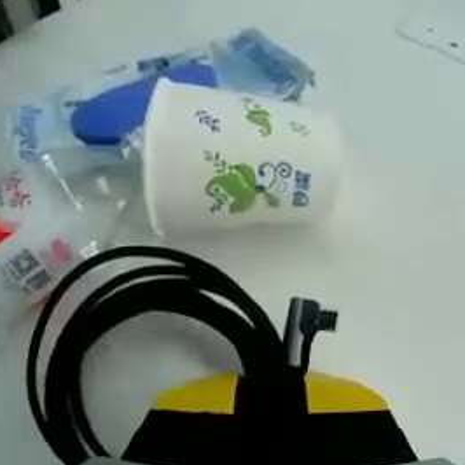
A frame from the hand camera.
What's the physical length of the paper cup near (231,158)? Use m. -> It measures roughly 0.080 metres.
